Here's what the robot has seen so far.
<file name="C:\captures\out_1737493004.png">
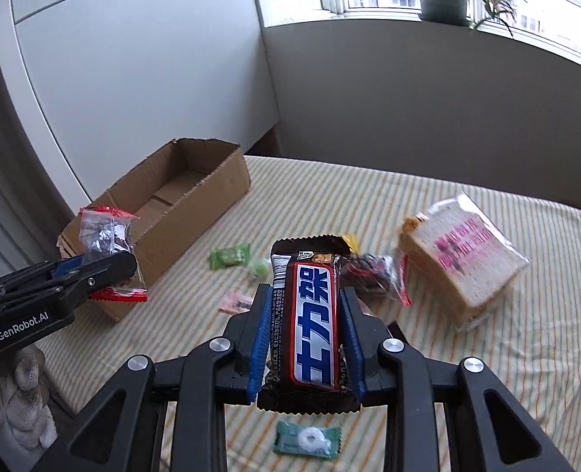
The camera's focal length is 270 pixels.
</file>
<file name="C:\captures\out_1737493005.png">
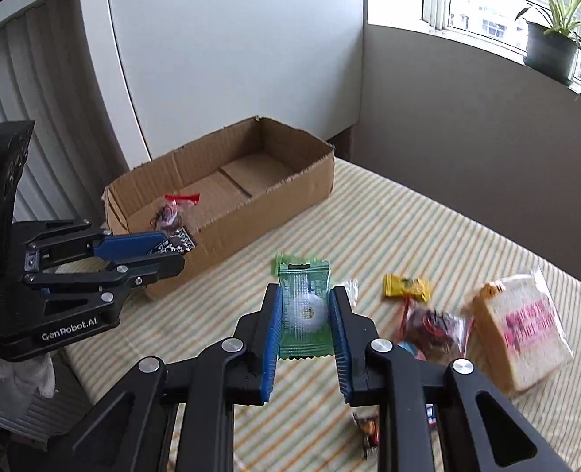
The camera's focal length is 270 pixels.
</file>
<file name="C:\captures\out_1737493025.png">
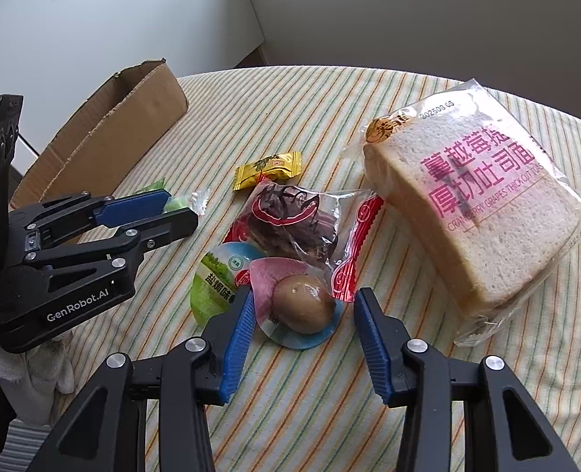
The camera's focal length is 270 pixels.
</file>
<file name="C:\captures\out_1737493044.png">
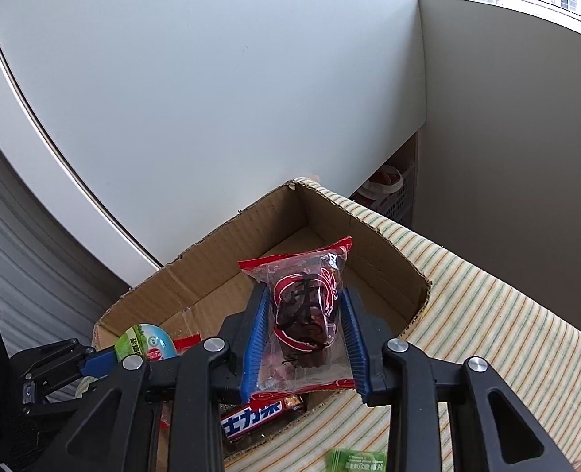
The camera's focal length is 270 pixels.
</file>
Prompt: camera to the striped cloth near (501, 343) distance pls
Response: 160mm

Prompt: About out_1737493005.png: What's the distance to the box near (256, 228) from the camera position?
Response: 280mm

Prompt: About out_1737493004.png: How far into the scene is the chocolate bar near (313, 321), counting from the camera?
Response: 96mm

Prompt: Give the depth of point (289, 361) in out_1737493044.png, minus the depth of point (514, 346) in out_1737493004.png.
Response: -57mm

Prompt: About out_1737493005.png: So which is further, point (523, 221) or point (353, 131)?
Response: point (353, 131)

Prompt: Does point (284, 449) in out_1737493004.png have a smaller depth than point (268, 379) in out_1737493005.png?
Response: no

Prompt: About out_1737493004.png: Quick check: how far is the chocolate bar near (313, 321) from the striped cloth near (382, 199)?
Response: 245mm

